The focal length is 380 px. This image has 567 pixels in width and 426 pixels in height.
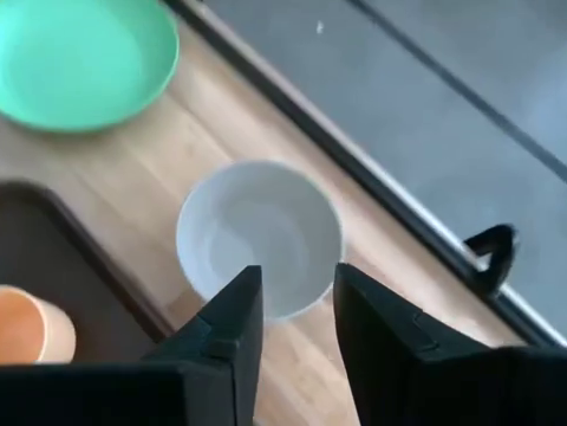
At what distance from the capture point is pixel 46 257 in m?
0.392

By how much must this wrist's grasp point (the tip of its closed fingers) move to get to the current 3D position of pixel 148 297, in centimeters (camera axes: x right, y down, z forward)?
(-14.8, 7.1, 28.9)

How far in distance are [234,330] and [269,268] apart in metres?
0.373

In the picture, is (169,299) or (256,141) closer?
(169,299)

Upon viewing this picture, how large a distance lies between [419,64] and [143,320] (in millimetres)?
1912

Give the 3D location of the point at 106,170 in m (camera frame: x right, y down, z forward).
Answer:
(-0.211, -0.050, 0.444)

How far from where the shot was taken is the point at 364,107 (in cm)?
174.0

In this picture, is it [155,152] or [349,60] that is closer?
[155,152]

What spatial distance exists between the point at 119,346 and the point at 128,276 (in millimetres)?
71

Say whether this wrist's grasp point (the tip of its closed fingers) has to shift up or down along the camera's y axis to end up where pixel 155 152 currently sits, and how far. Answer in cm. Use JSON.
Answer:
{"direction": "up", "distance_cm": 9.4}

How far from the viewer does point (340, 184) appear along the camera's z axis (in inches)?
19.61

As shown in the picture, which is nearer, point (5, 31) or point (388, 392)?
point (388, 392)

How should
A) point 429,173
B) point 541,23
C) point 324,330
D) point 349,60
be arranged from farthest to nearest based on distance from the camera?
point 541,23, point 349,60, point 429,173, point 324,330

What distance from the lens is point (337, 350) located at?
41.8cm

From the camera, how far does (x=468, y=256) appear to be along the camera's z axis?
1.553ft

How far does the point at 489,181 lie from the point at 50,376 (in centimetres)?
189.7

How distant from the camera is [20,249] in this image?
1.280ft

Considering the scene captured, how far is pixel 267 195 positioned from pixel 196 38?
0.273 m

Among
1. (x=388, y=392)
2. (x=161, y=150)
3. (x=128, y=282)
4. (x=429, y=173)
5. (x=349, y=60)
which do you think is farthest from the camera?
(x=349, y=60)

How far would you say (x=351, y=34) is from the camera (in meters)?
1.903

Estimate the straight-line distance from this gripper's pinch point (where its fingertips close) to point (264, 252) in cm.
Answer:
33.6

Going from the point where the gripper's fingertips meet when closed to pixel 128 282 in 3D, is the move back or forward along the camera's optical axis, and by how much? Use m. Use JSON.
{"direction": "forward", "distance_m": 0.274}

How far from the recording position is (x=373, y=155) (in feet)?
5.390

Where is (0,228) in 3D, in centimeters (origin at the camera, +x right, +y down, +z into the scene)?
(-30.6, 1.7, 39.3)

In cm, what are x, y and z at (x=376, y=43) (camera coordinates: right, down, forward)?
(45.2, -83.3, 191.0)

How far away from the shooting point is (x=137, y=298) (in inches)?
14.94

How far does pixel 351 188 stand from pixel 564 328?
57.05 inches
